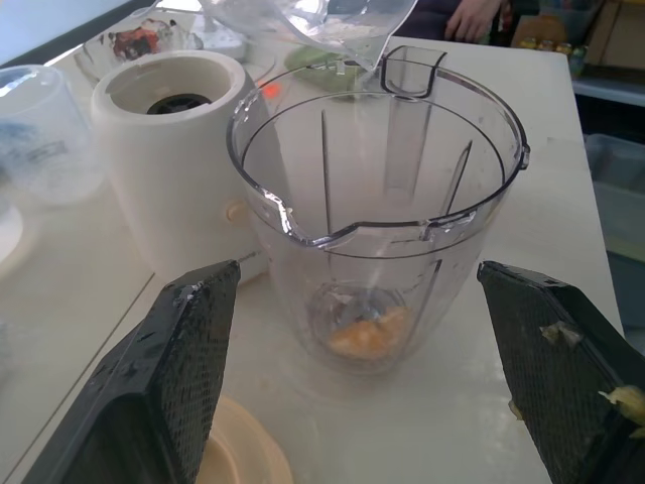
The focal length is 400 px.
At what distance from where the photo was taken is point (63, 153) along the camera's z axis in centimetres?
38.5

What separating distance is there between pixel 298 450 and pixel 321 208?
16.1 centimetres

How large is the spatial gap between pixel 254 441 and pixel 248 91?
0.222 meters

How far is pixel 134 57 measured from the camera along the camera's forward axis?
598mm

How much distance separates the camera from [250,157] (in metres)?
0.200

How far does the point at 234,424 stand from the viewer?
245 millimetres

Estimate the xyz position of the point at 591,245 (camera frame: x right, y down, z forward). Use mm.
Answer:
(254, 4, 366)

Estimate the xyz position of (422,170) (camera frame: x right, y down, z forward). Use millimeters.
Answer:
(64, -44, 248)

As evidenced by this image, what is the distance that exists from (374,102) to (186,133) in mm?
114

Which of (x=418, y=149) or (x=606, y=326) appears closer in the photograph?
(x=606, y=326)

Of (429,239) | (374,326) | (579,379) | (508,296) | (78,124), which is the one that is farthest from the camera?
(78,124)

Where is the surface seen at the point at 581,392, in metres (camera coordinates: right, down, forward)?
(0.042, 0.024, 0.062)

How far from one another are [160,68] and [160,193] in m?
0.102

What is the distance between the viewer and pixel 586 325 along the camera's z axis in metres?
0.065

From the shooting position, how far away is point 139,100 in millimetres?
279

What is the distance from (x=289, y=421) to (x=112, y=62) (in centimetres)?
59.9

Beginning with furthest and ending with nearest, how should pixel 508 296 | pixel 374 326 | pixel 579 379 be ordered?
1. pixel 374 326
2. pixel 508 296
3. pixel 579 379

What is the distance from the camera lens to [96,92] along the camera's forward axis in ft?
0.850

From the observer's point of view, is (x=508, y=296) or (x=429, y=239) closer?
(x=508, y=296)

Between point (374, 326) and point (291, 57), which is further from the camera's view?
point (291, 57)

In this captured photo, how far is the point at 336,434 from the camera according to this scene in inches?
10.22

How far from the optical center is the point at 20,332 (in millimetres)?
315
